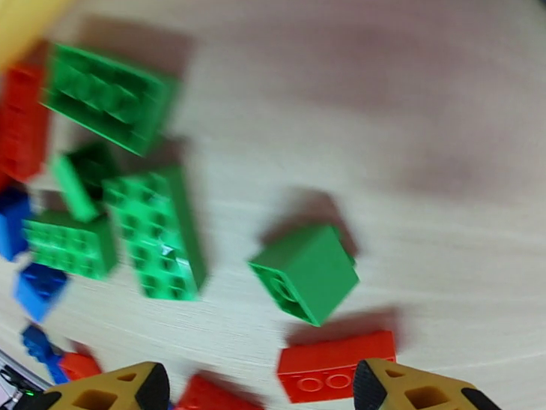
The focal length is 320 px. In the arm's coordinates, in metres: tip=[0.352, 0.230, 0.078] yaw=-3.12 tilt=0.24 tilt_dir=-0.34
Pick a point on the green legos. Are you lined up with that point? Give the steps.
Green legos: pixel (156, 234)
Where the gripper would land: (287, 293)
Gap right in the image ≈ -0.058 m
Gap up in the image ≈ 0.024 m
Image right, in the arm's axes = (cos(yaw), sin(yaw)) = (cos(-3.12), sin(-3.12)) = (-1.000, -0.022)
Image up, in the arm's axes = (-sin(yaw), cos(yaw)) = (0.022, -1.000)
Move = gap right × image right + gap up × image up = -0.058 × (-1.000, -0.022) + 0.024 × (0.022, -1.000) = (0.059, -0.023) m
Goal = tip + move = (0.352, 0.230) + (0.059, -0.023) = (0.411, 0.207) m
Distance to move = √(0.059² + (-0.023)²) = 0.063 m
Lined up (within 0.02 m)? 0.063 ≥ 0.02, so no
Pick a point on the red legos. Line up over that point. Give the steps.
Red legos: pixel (2, 137)
Where the gripper would land: (287, 293)
Gap right in the image ≈ -0.165 m
Gap up in the image ≈ 0.078 m
Image right, in the arm's axes = (cos(yaw), sin(yaw)) = (cos(-3.12), sin(-3.12)) = (-1.000, -0.022)
Image up, in the arm's axes = (-sin(yaw), cos(yaw)) = (0.022, -1.000)
Move = gap right × image right + gap up × image up = -0.165 × (-1.000, -0.022) + 0.078 × (0.022, -1.000) = (0.167, -0.074) m
Goal = tip + move = (0.352, 0.230) + (0.167, -0.074) = (0.519, 0.156) m
Distance to move = √(0.167² + (-0.074)²) = 0.183 m
Lined up already (within 0.02 m)? 0.183 ≥ 0.02, so no
